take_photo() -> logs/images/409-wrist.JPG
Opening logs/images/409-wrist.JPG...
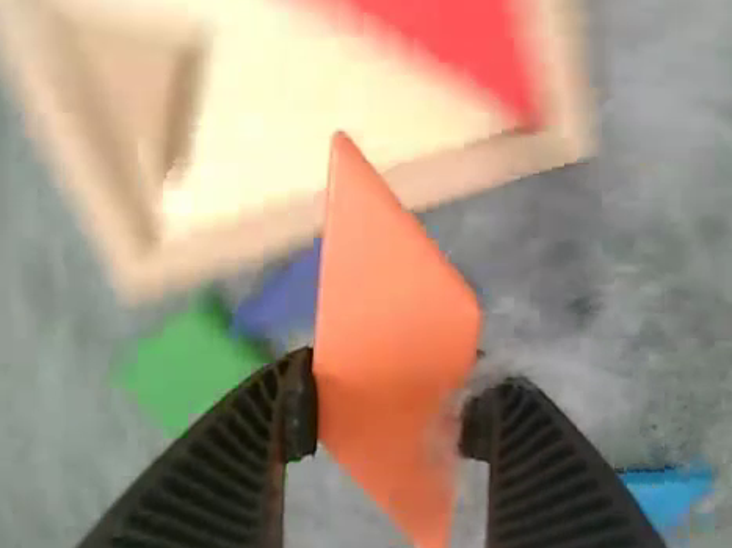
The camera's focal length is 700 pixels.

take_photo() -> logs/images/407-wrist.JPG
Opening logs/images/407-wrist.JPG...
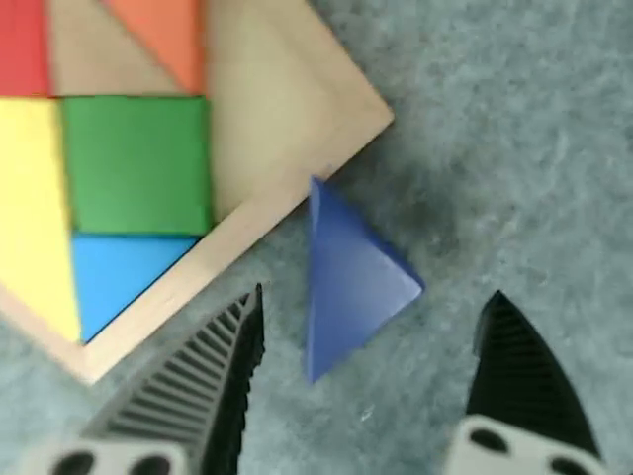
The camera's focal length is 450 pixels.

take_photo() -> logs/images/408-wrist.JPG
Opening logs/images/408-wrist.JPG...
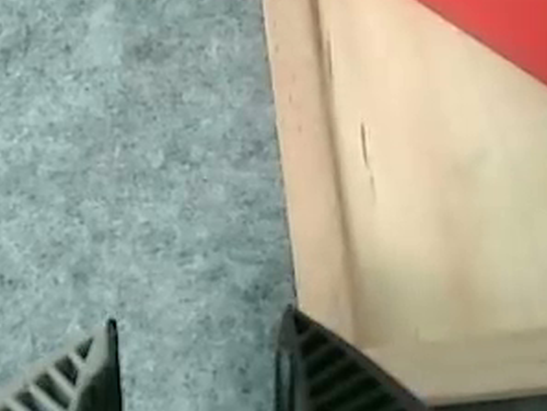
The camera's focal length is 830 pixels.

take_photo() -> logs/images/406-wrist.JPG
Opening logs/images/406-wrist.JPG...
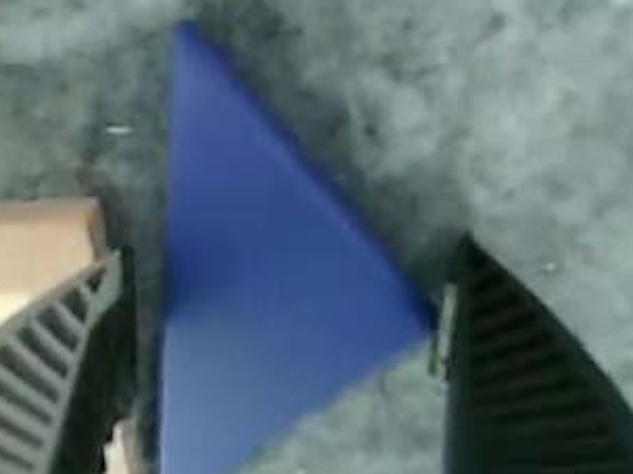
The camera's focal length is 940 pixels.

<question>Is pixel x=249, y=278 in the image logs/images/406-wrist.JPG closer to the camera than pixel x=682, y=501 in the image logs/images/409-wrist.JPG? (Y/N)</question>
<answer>Y</answer>
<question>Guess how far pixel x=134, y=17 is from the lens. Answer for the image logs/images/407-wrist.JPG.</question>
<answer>10.7 cm</answer>
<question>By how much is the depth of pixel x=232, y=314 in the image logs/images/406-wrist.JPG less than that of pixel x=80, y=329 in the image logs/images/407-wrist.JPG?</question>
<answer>2.1 cm</answer>
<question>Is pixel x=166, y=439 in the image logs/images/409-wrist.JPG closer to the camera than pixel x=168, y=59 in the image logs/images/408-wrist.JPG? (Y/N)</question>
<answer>N</answer>
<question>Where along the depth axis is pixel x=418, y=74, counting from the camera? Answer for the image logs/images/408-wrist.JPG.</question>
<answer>16.8 cm</answer>
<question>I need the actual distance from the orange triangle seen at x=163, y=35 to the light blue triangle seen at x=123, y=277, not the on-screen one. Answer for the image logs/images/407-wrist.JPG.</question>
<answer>6.8 cm</answer>
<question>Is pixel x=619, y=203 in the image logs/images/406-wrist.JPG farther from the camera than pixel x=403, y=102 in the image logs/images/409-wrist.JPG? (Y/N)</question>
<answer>N</answer>
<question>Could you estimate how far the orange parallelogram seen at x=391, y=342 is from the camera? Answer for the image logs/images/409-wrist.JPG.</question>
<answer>12.1 cm</answer>
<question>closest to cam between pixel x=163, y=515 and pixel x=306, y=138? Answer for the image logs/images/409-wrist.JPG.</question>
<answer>pixel x=163, y=515</answer>
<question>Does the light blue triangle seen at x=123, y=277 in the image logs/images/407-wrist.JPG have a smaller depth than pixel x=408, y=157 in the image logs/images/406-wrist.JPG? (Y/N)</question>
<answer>N</answer>
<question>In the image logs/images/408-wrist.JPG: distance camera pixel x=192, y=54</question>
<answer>18.5 cm</answer>
